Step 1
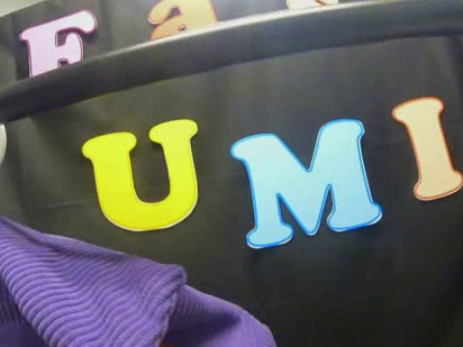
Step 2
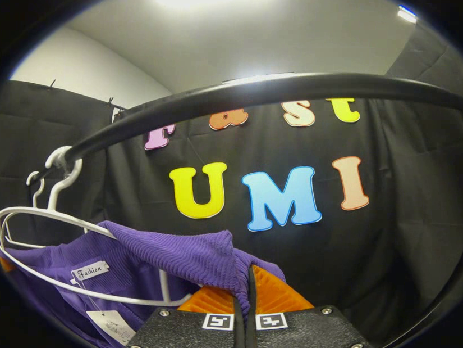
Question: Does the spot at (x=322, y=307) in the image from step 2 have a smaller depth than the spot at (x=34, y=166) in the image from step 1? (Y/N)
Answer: Y.

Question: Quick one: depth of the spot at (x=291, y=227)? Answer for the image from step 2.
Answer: Roughly 0.778 metres.

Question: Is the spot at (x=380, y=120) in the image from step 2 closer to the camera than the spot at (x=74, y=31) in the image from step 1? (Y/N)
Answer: Y.

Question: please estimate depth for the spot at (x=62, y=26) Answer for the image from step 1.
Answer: Roughly 1.035 metres.

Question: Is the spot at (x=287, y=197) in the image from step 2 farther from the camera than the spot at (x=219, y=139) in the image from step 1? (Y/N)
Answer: N.

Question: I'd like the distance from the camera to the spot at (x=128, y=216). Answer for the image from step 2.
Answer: Roughly 0.961 metres.

